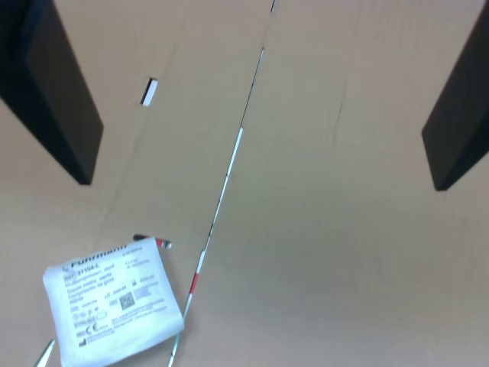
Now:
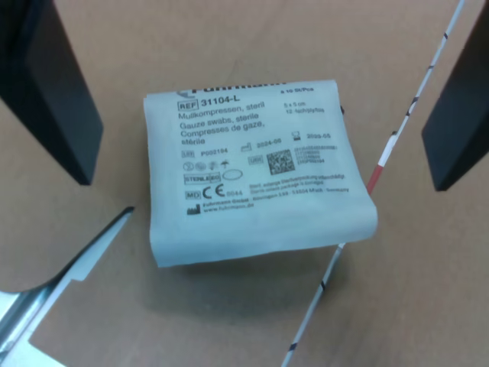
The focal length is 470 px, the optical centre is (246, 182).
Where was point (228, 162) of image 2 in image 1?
[98, 308]
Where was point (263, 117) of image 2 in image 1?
[114, 274]
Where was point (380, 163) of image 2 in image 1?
[197, 271]
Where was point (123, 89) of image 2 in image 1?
[32, 262]
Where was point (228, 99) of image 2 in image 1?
[92, 267]
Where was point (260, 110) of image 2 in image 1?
[112, 269]
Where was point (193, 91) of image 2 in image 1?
[72, 265]
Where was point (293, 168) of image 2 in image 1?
[134, 303]
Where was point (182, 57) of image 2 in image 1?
[66, 230]
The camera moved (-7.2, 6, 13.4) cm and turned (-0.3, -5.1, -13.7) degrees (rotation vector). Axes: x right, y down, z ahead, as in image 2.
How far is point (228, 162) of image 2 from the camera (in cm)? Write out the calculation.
Match in image 1: (98, 308)
Lens distortion: small
Corrected for the turn = (98, 308) rotated by (0.3, 5.1, 13.7) degrees = (118, 269)
Disparity in x = 118 - 228 = -110 px
Pixels from centre = 118 - 246 = -128 px
Depth = (focal length · move right - pixels from centre · move ahead) / disparity = (470 · (-7.2) - (-128) · 13.4) / (-110) = (-3384 - (-1715.2)) / (-110) = -1668.8 / (-110) = 15.2 cm
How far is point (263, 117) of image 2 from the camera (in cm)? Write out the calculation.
Match in image 1: (114, 274)
Lens distortion: small
Corrected for the turn = (114, 274) rotated by (0.3, 5.1, 13.7) degrees = (141, 241)
Disparity in y = 241 - 117 = 124 px
Pixels from centre = 241 - 182 = 59 px
Depth = (focal length · move down - pixels from centre · move ahead) / disparity = (470 · 6 - 59 · 13.4) / 124 = (2820 - 790.6) / 124 = 2029.4 / 124 = 16.4 cm
